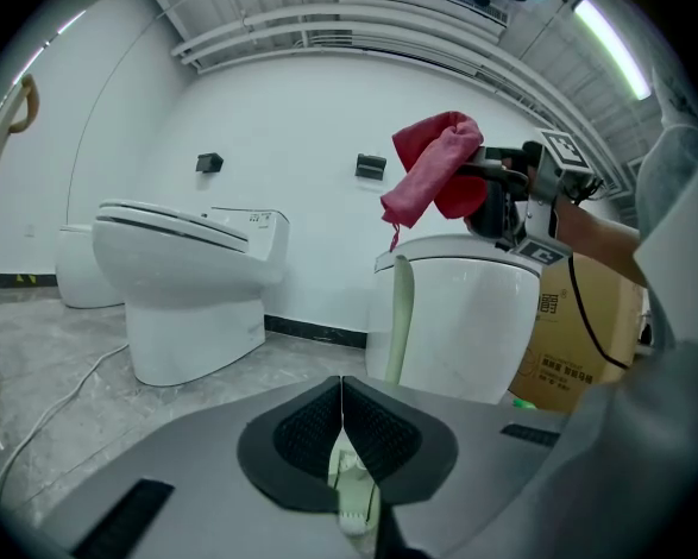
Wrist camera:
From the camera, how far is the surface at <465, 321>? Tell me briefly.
Estimated at 276 mm.
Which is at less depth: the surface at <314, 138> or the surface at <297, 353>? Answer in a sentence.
The surface at <297, 353> is closer.
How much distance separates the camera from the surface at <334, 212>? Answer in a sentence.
Its depth is about 1000 mm.
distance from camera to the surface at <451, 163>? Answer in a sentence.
The depth is 159 mm.
